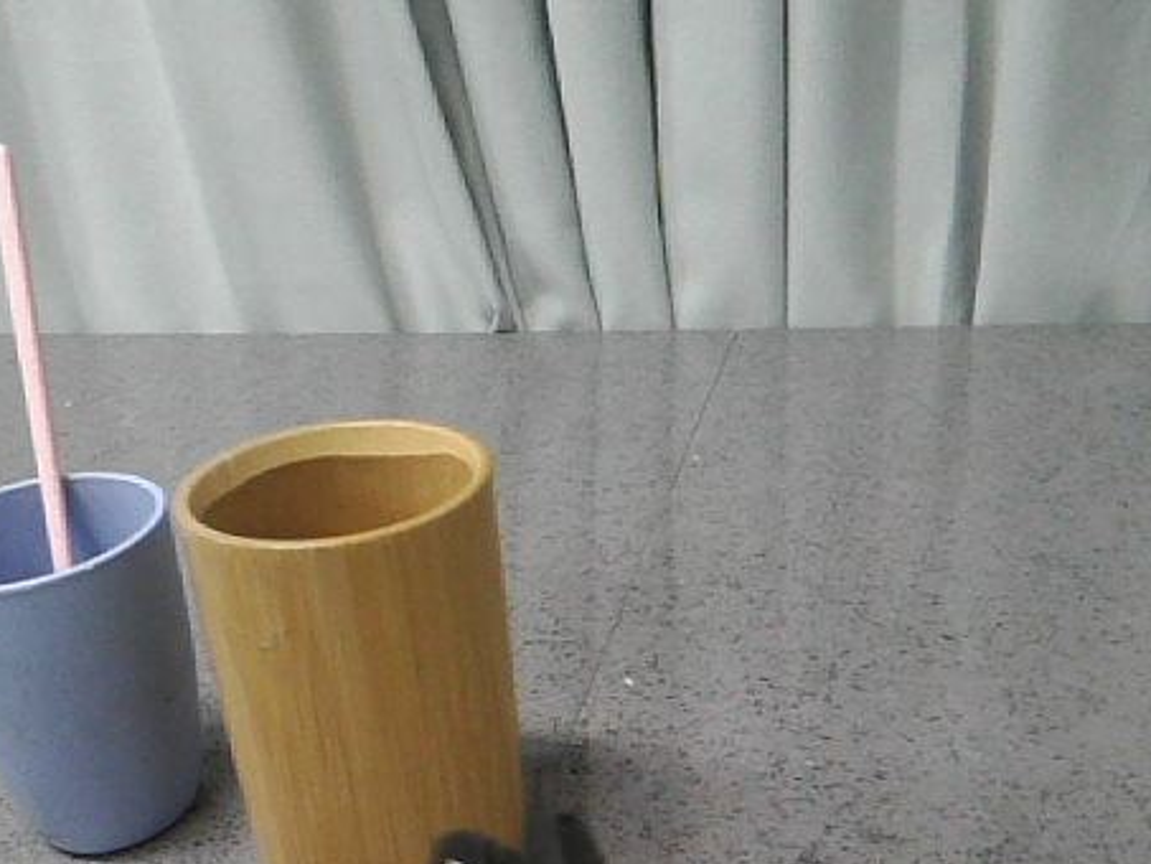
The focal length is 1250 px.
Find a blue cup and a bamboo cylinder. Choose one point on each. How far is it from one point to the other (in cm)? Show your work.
Blue cup: at (69, 667), depth ≈ 35.8 cm
Bamboo cylinder: at (344, 748), depth ≈ 32.2 cm
Gap in the image plane ≈ 8.4 cm
Depth gap = 35.8 − 32.2 = 3.6 cm
Distance = √(gap in the image plane² + depth gap²) = √(8.4² + 3.6²) = 9.1 cm
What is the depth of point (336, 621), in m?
0.306
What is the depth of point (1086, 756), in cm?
39.4
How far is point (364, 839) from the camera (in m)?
0.339
